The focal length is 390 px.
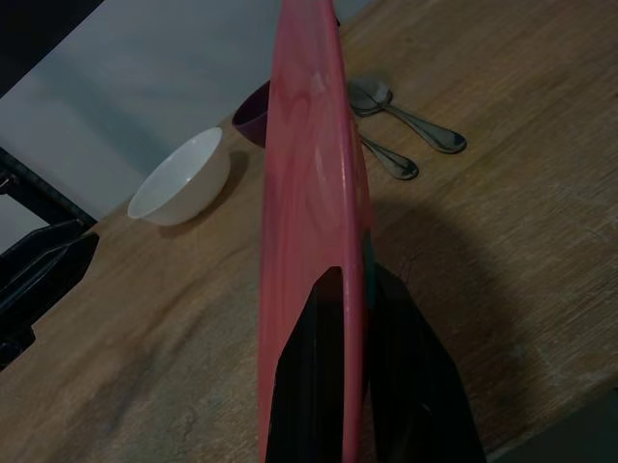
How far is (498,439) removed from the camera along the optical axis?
141 mm

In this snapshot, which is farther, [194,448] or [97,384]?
[97,384]

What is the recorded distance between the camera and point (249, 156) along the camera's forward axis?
1.596ft

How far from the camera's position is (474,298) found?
18.4 cm

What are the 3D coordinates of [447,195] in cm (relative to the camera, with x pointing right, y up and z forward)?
(8.7, 1.8, 23.9)

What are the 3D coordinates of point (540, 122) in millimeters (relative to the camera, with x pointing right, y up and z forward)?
(142, 62, 234)

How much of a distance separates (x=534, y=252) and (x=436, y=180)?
8.5 cm

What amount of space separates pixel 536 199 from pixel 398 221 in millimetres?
78

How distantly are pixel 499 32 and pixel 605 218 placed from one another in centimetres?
23.2

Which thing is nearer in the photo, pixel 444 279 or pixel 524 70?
pixel 444 279

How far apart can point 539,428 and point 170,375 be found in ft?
0.80

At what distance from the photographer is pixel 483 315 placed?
17.6cm

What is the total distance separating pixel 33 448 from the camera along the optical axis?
1.090ft

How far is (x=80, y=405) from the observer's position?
13.14 inches

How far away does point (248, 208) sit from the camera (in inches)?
15.70

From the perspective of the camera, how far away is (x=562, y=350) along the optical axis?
5.83 inches

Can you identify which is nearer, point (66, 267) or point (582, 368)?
point (582, 368)
